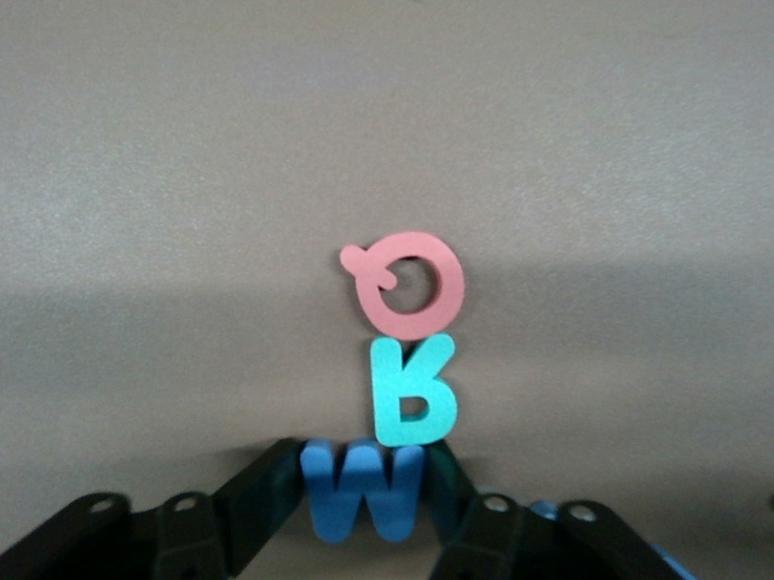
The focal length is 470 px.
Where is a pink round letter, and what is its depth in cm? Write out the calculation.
Position in the image: (367, 265)
Edges: (388, 236), (432, 333)
Size in the image = √((432 - 388)² + (333 - 236)²) = 107 px
Physical size ≈ 3.2 cm
Distance = focal length · physical size / size in the image = 470 · 3.2 / 107 = 14.1 cm
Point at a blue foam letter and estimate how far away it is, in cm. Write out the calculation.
Position in the image: (391, 500)
Edges: (307, 491), (419, 491)
Size in the image = 419 - 307 = 112 px
Physical size ≈ 3.4 cm
Distance = focal length · physical size / size in the image = 470 · 3.4 / 112 = 14.3 cm
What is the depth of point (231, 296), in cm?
14.3
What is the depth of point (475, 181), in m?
0.143
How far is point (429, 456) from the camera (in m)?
0.143
